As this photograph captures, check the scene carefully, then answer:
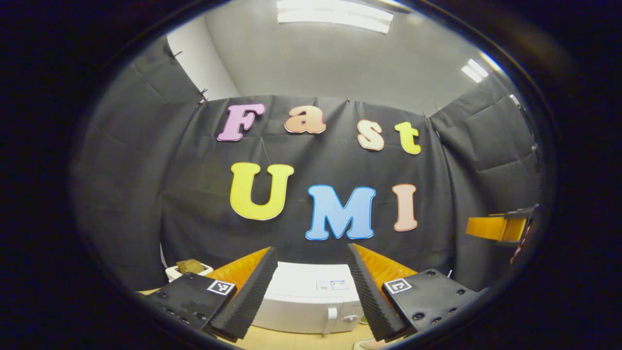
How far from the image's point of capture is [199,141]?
81.0cm

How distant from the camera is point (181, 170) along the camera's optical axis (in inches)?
27.31

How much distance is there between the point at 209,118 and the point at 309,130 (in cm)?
77.2

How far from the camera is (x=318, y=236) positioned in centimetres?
69.0

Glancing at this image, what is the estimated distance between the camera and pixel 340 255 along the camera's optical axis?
666 millimetres

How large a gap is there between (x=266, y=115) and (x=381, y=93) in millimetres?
1962

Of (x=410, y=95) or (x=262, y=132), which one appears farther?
(x=410, y=95)

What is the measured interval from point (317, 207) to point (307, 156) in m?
0.321

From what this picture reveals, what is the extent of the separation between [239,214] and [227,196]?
12.7 cm

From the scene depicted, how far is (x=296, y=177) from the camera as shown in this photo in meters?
0.798

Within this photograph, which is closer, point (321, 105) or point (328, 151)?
point (328, 151)

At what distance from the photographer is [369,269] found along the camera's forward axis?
0.308 ft

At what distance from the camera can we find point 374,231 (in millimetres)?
708

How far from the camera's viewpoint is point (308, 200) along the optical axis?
0.755 meters

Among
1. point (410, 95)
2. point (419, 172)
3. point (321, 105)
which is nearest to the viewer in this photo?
point (419, 172)

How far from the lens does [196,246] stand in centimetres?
58.8

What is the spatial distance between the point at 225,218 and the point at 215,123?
74.1 cm

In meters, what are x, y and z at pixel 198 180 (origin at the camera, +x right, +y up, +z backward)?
(-0.639, -0.018, -0.709)

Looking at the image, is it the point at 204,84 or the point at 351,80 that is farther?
the point at 351,80

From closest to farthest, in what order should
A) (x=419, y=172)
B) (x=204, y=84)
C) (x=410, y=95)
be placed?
(x=419, y=172) < (x=204, y=84) < (x=410, y=95)

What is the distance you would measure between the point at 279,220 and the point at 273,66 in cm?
239.8

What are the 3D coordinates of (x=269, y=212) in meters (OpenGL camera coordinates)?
(-0.202, -0.187, -0.708)

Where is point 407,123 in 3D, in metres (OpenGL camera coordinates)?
(0.786, 0.505, -1.018)
